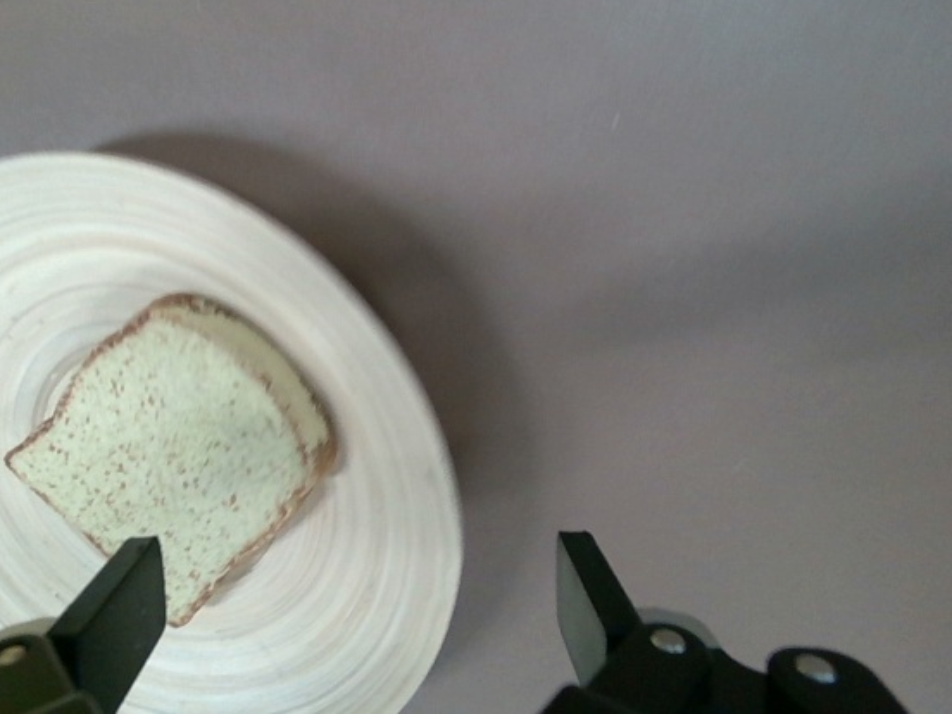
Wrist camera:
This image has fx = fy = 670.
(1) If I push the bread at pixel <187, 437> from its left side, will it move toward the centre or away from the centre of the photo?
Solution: toward the centre
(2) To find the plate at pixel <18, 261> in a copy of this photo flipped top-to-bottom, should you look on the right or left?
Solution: left
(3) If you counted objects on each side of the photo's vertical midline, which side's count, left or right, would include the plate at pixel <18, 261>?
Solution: left
